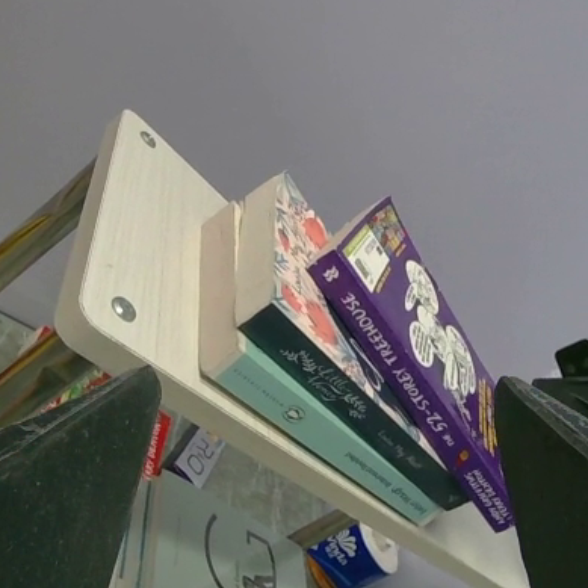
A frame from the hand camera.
If a gradient fades the image to black at its bottom edge, which of the teal paperback at (319, 404) or the red-and-white paperback at (297, 260) would be dimmed more? The teal paperback
If this photo were turned upside down, which would then appear lower in it: the teal paperback at (319, 404) or the red-and-white paperback at (297, 260)? The red-and-white paperback
